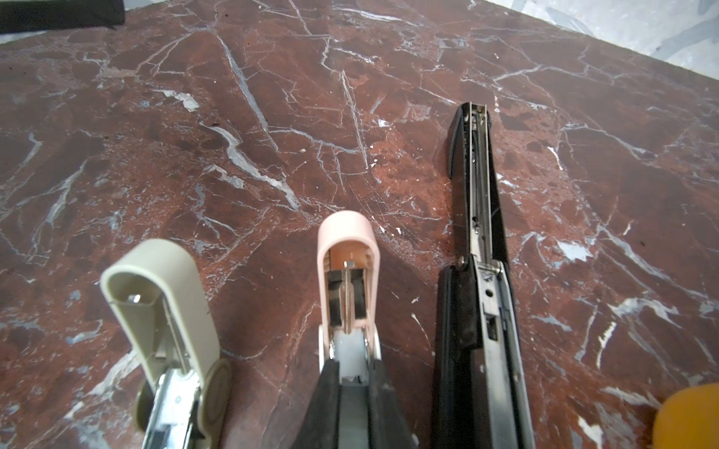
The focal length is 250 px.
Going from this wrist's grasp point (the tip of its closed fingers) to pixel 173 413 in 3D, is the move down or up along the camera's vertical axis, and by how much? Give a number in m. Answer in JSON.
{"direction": "down", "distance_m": 0.021}

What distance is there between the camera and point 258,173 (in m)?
0.20

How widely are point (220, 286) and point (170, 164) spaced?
111 millimetres

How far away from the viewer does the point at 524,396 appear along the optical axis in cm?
10.0

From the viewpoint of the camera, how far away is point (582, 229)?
184 millimetres

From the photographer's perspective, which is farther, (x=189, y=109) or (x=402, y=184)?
(x=189, y=109)

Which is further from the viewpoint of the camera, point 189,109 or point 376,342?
point 189,109

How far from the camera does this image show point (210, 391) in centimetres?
10.5

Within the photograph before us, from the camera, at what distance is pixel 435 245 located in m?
0.17

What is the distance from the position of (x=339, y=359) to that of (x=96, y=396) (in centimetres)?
12.5

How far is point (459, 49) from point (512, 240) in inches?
10.31

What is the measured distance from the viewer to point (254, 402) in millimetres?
121

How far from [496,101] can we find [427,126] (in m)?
0.09

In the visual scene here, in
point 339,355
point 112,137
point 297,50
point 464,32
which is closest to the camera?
point 339,355

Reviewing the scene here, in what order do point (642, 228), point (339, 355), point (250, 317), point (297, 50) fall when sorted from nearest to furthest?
point (339, 355) < point (250, 317) < point (642, 228) < point (297, 50)

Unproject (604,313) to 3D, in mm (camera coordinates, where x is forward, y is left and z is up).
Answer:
(152, -153, -49)

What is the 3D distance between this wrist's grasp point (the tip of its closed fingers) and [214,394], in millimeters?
61

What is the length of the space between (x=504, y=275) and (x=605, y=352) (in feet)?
0.25

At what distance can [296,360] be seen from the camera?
0.13 m

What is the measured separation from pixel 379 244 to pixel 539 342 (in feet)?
0.34

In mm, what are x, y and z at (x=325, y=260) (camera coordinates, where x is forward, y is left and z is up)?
(89, 9, -11)

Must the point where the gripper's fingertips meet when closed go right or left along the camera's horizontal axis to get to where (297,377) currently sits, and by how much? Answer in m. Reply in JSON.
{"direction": "left", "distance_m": 0.025}

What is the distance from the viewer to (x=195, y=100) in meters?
0.24

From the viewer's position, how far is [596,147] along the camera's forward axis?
23.1cm

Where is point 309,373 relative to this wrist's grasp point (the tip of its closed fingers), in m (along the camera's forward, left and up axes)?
(0.034, 0.020, -0.020)

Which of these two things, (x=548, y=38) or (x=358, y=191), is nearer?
(x=358, y=191)

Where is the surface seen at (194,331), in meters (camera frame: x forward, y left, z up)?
(0.095, 0.059, -0.037)
